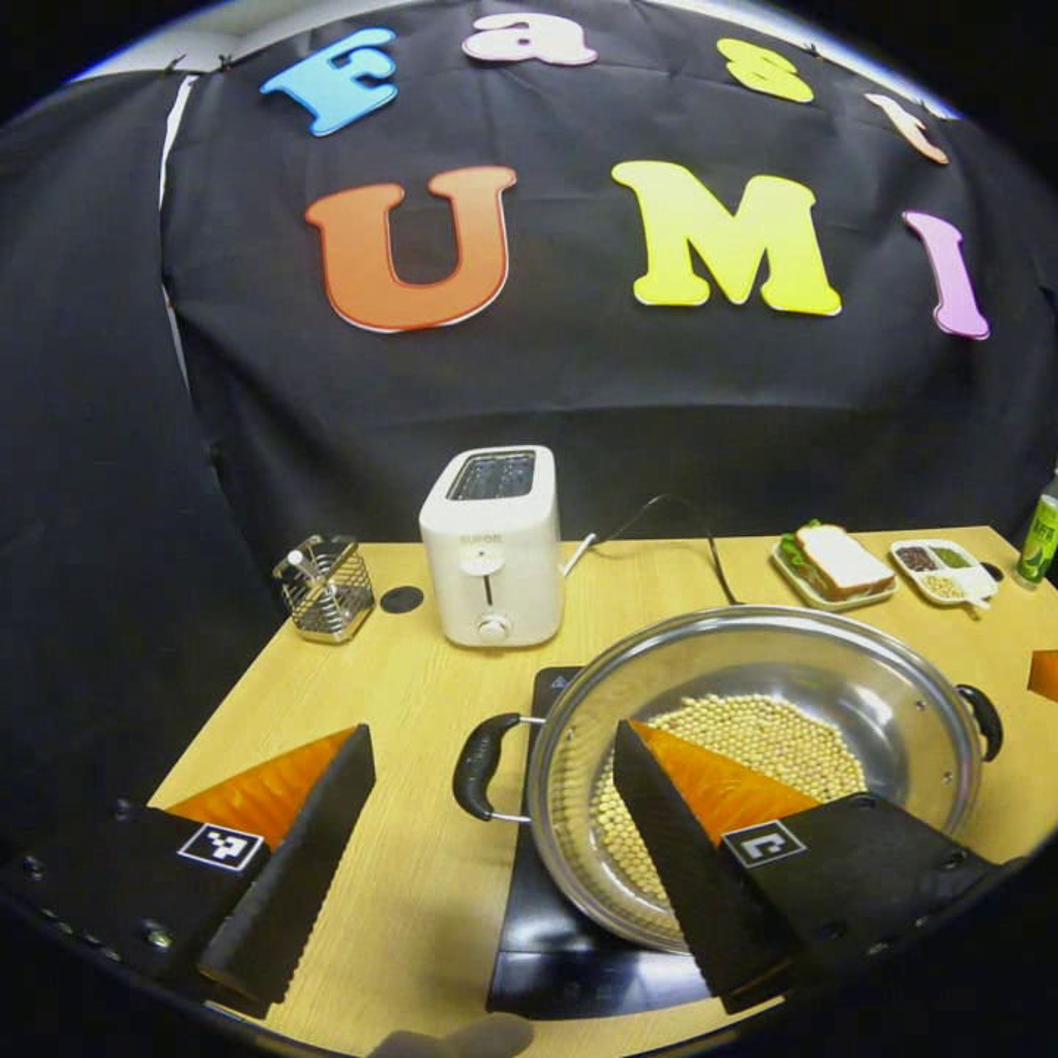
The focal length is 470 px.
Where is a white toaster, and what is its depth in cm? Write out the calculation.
Position in the image: (488, 512)
Endpoints: (426, 553), (559, 542)
Size in pixels = √((559 − 426)² + (553 − 542)²) = 133 px
Physical size ≈ 11.4 cm
Distance from the camera = focal length × physical size / size in pixels = 470 × 11.4 / 133 = 40.3 cm
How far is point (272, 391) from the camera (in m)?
0.598
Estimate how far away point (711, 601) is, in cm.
48.1
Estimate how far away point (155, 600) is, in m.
0.539
